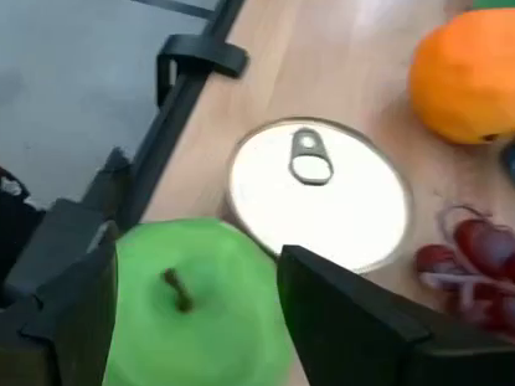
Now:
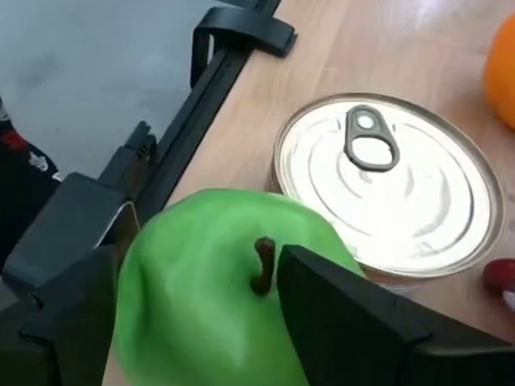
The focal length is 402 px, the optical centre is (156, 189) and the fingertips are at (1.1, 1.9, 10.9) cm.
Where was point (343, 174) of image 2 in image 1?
[287, 187]
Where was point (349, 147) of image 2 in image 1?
[293, 164]
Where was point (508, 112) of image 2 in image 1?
[430, 117]
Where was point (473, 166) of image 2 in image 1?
[393, 177]
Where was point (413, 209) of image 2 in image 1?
[347, 214]
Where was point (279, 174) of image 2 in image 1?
[233, 191]
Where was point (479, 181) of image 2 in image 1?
[397, 188]
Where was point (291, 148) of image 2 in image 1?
[244, 167]
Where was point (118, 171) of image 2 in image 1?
[97, 194]
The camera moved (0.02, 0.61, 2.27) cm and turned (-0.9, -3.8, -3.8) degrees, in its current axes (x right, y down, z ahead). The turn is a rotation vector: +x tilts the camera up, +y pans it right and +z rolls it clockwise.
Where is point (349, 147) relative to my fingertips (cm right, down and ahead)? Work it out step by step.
In image 1: (293, 164)
Lens distortion: small
Without the rotation = (293, 164) rotated by (0.9, 3.8, 3.8) degrees = (325, 167)
Parallax in x = 325 − 349 = -24 px
Pixels from centre = 325 − 156 = 169 px
Depth = (focal length × move right − pixels from centre × move ahead) / parallax = (402 × 0.02 − 169 × 2.27) / (-24) = (8.04 − 383.63) / (-24) = -375.59 / (-24) = 15.6 cm
Right of the camera = (x − centre x) × depth / focal length = (349 − 156) × 15.6 / 402 = 7.5 cm
Down from the camera = (y − centre y) × depth / focal length = (147 − 189) × 15.6 / 402 = -1.6 cm
From the fingertips = (right, down, depth) − fingertips = (7.5, -1.6, 15.6) − (1.1, 1.9, 10.9) = (6.4, -3.5, 4.7) cm
If I closed now, would that point be between the fingertips? no
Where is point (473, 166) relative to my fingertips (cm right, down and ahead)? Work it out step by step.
In image 1: (393, 177)
Lens distortion: small
Without the rotation = (393, 177) rotated by (0.9, 3.8, 3.8) degrees = (431, 187)
Parallax in x = 431 − 473 = -42 px
Pixels from centre = 431 − 156 = 275 px
Depth = (focal length × move right − pixels from centre × move ahead) / parallax = (402 × 0.02 − 275 × 2.27) / (-42) = (8.04 − 624.25) / (-42) = -616.21 / (-42) = 14.7 cm
Right of the camera = (x − centre x) × depth / focal length = (473 − 156) × 14.7 / 402 = 11.6 cm
Down from the camera = (y − centre y) × depth / focal length = (166 − 189) × 14.7 / 402 = -0.8 cm
From the fingertips = (right, down, depth) − fingertips = (11.6, -0.8, 14.7) − (1.1, 1.9, 10.9) = (10.5, -2.7, 3.8) cm
If I closed now, would that point be between the fingertips? no
